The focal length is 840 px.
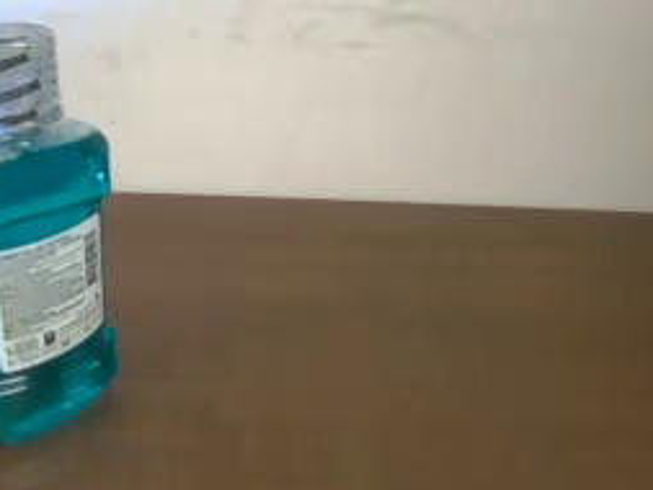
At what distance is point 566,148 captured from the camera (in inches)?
25.47

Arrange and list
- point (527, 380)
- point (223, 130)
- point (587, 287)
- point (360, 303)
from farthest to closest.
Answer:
point (223, 130), point (587, 287), point (360, 303), point (527, 380)

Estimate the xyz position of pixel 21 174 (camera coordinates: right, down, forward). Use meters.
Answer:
(-0.116, -0.027, 0.311)

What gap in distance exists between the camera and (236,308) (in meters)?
0.48

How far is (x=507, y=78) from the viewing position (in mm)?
618

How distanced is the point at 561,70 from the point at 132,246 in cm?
32.6

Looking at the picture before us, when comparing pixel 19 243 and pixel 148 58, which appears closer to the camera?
pixel 19 243

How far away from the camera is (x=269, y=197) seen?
63.8 cm

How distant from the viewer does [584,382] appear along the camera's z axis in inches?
17.53

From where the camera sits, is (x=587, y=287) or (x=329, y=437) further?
(x=587, y=287)

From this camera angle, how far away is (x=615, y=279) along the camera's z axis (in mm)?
557

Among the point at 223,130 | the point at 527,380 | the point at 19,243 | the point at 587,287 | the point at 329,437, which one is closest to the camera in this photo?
the point at 19,243

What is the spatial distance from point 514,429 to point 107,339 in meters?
0.20

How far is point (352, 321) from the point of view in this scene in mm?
482

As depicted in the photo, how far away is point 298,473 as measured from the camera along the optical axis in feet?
1.18

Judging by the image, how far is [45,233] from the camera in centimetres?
32.7

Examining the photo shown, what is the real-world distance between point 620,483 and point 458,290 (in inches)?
6.96

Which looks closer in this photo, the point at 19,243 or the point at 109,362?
the point at 19,243

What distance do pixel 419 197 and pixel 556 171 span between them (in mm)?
103

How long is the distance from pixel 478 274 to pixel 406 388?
0.14m

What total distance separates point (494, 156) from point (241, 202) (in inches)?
7.53

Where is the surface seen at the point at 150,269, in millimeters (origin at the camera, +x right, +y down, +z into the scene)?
(-110, 16, 518)

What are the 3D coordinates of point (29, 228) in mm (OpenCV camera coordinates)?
(-117, -7, 321)
